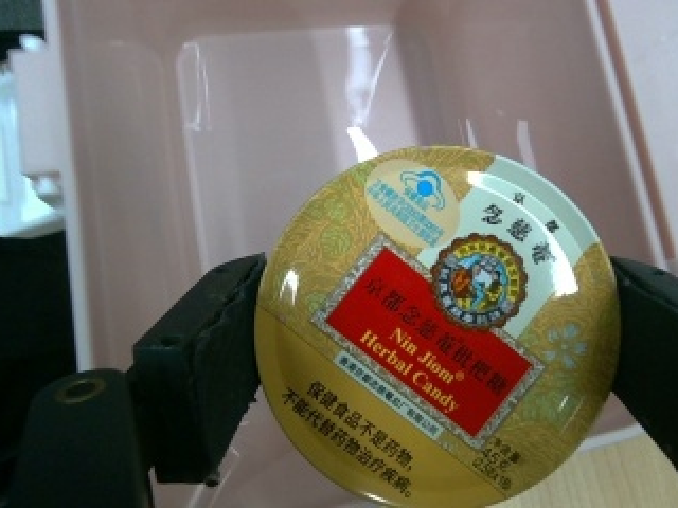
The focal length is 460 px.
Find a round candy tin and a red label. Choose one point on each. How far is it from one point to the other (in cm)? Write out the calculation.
Round candy tin: pixel (437, 324), depth ≈ 8.0 cm
Red label: pixel (458, 365), depth ≈ 8.1 cm
Difference in the image plane ≈ 0.8 cm
Depth difference = 8.1 − 8.0 = 0.1 cm
Distance = √(difference in the image plane² + depth difference²) = √(0.8² + 0.1²) = 0.8 cm
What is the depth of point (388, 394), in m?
0.081
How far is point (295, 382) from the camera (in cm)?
8.1
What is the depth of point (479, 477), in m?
0.081
